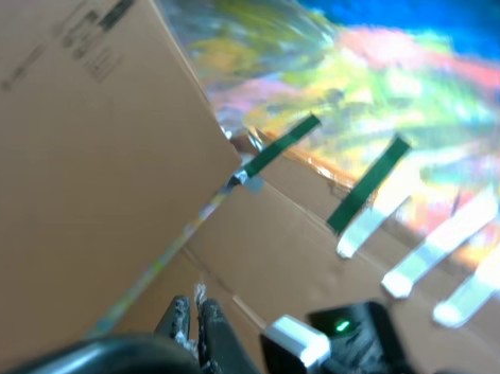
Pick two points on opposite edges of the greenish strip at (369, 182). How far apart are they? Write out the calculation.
Real size ≈ 30.8 cm
Edge pixels: (332, 228), (403, 141)
Size in pixels = √((403 − 332)² + (228 − 141)²) = 112 px
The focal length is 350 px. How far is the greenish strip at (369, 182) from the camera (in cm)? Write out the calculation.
Depth = focal length × real size ÷ size in pixels = 350 × 30.8 ÷ 112 = 96.2 cm
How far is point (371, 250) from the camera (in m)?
0.847
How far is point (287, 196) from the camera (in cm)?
97.3
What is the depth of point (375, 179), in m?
0.910
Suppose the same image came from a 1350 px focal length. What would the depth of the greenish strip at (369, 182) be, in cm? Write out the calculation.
Depth = focal length × real size ÷ size in pixels = 1350 × 30.8 ÷ 112 = 371.2 cm
